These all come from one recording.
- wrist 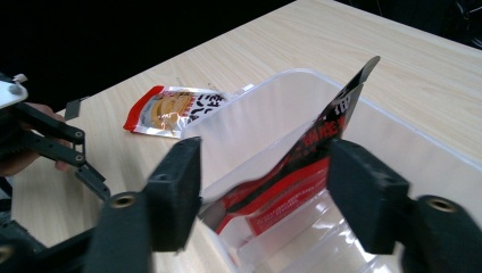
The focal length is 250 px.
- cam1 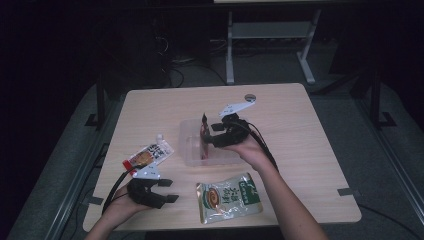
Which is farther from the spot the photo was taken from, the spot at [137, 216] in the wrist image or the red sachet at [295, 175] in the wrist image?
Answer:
the red sachet at [295, 175] in the wrist image
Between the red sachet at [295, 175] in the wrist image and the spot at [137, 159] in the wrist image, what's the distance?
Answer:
21.8 cm
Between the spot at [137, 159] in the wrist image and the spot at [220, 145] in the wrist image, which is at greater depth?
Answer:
the spot at [137, 159] in the wrist image
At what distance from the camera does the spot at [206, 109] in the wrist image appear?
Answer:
31.6 cm
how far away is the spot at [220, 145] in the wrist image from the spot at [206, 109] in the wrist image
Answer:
10.4 cm
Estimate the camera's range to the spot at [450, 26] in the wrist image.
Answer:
111.9 cm
